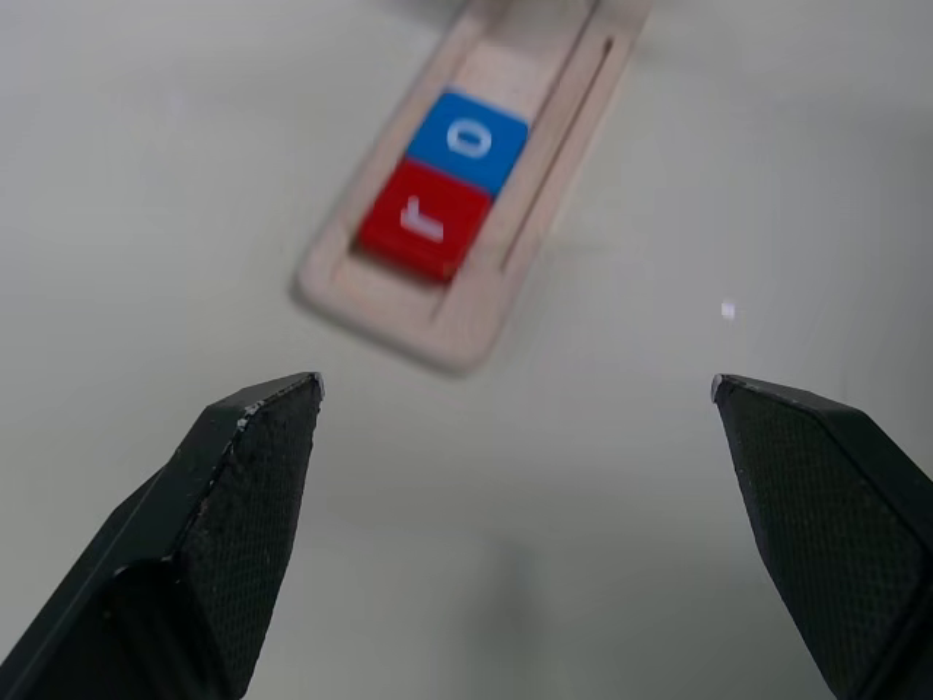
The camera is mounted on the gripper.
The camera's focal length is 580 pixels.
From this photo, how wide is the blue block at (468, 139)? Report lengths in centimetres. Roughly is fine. 3
